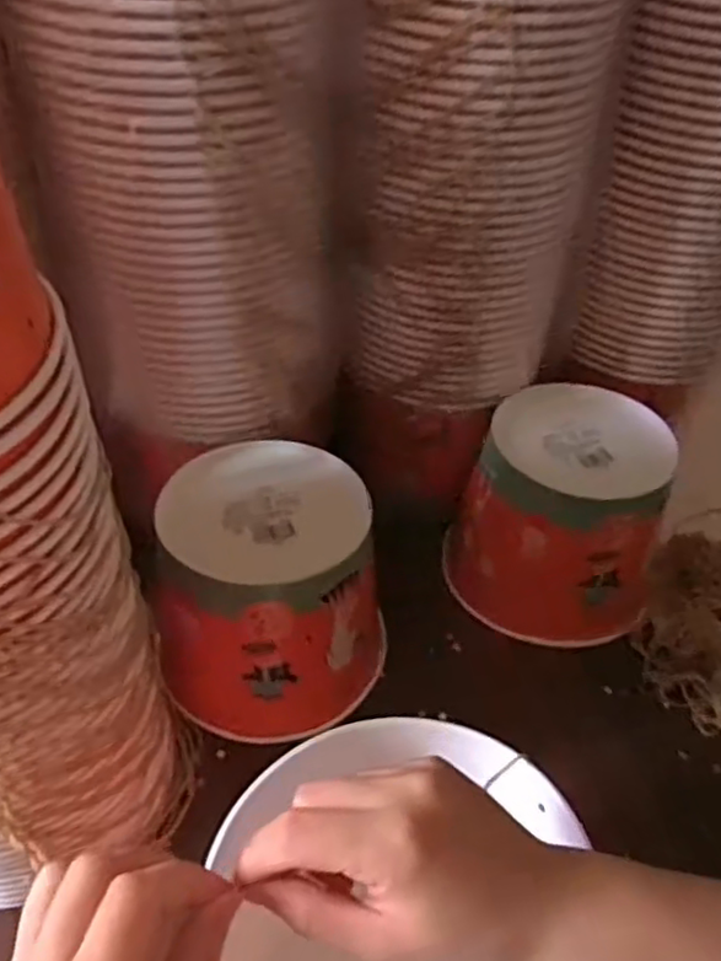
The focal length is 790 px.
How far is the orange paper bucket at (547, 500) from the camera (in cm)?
58.0
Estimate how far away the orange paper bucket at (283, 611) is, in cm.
51.7
